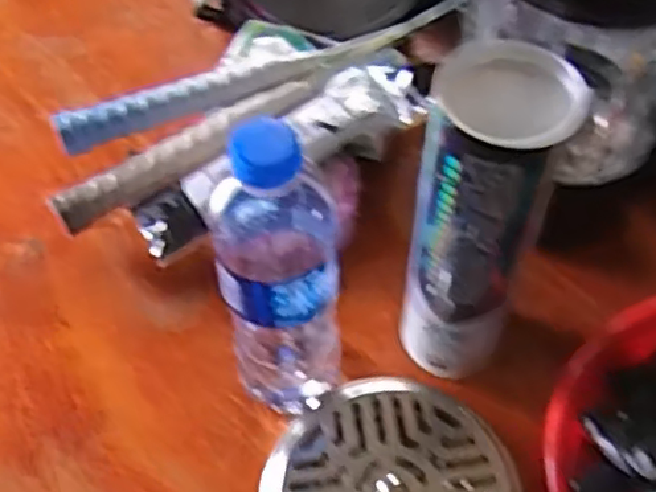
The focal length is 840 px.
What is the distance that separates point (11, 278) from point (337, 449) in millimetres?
273

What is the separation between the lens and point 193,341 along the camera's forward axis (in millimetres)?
567

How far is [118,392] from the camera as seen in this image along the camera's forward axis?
21.44 inches

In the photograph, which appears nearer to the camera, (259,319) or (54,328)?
(259,319)

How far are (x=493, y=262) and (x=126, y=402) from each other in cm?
25.7

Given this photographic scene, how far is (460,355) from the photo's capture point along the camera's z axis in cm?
52.8

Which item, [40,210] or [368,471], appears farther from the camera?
[40,210]

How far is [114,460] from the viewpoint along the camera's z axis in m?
0.521

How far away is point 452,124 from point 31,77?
46.1cm

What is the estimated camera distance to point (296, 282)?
41.2 centimetres

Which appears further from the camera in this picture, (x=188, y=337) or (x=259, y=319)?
(x=188, y=337)

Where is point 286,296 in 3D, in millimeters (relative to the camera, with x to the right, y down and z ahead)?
(-21, 25, 416)

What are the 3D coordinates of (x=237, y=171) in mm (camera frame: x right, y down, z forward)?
(-40, -33, 365)

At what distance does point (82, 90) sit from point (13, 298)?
0.200 m

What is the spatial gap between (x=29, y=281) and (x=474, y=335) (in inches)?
12.32

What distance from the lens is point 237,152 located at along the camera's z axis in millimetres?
358

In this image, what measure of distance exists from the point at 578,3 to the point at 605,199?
0.207m

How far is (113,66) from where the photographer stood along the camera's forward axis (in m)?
0.714

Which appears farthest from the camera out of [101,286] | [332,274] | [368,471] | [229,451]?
[101,286]

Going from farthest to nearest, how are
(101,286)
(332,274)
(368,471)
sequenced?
(101,286) → (368,471) → (332,274)

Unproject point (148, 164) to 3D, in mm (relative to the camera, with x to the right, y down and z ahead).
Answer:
(-127, -58, 592)

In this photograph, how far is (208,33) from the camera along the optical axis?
0.743 meters

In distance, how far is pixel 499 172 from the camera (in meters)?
0.380
